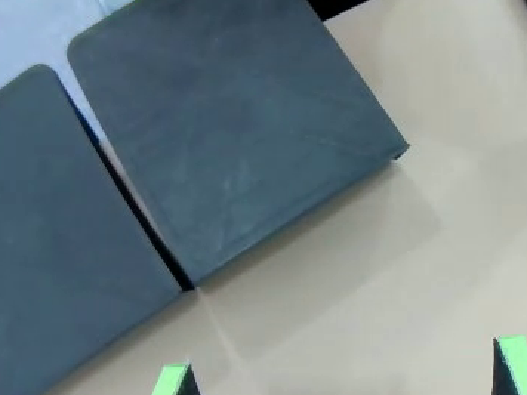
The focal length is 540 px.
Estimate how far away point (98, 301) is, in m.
0.402
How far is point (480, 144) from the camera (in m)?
0.519
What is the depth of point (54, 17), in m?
1.823
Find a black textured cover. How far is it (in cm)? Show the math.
Position in the image: (239, 119)
Endpoints: (124, 167), (330, 37)
Size in pixels = √((330 − 124)² + (167 − 37)²) = 244 px
Physical size ≈ 21.1 cm
Depth = focal length × physical size / size in pixels = 540 × 21.1 / 244 = 46.7 cm
